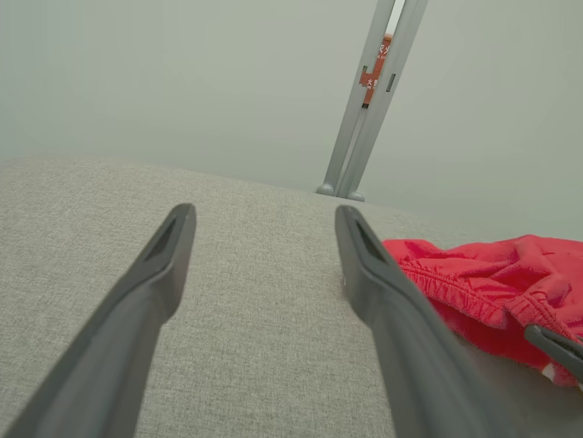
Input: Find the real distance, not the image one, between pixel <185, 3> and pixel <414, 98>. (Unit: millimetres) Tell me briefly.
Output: A string stretched from pixel <185, 3> to pixel <414, 98> would measure 477 mm.
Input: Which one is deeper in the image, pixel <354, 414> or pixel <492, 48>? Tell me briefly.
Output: From the camera's viewpoint, the farther of pixel <492, 48> and pixel <354, 414> is pixel <492, 48>.
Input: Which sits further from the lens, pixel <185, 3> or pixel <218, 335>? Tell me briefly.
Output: As for pixel <218, 335> and pixel <185, 3>, the farther away is pixel <185, 3>.
